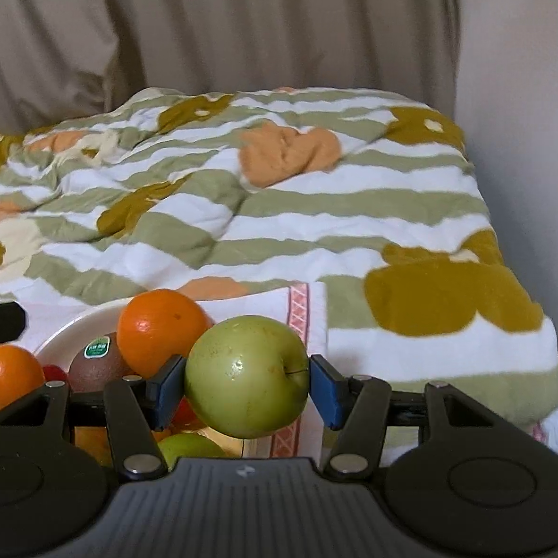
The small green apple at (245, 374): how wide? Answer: 1.8 in.
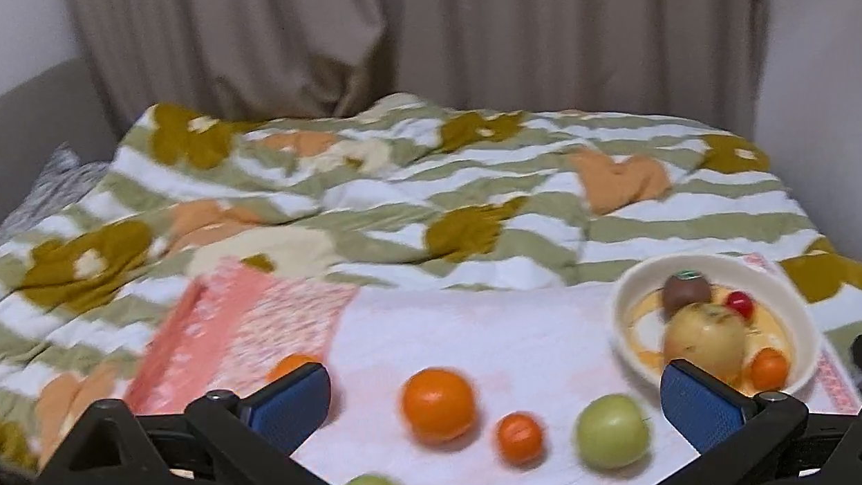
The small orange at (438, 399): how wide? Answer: 2.1 in.
